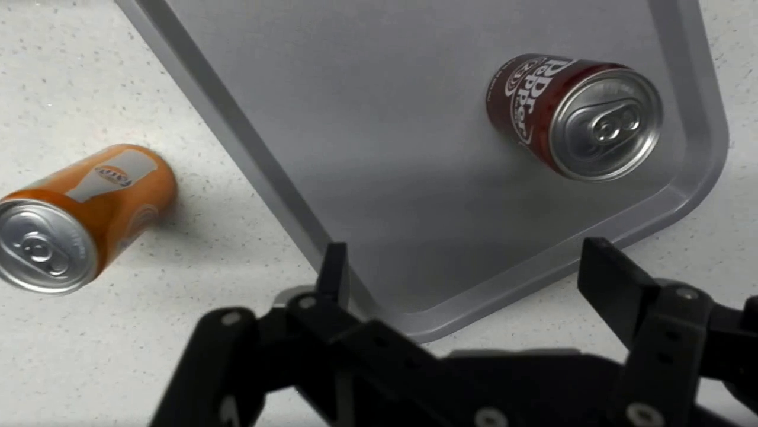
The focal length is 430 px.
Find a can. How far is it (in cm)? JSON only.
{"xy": [74, 218], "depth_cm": 20.9}
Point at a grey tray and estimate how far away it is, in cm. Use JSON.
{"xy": [375, 159], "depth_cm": 31.0}
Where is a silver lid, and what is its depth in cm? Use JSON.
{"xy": [48, 249], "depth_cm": 21.3}
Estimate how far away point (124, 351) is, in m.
0.362
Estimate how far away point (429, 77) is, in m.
0.291
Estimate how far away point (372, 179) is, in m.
0.316
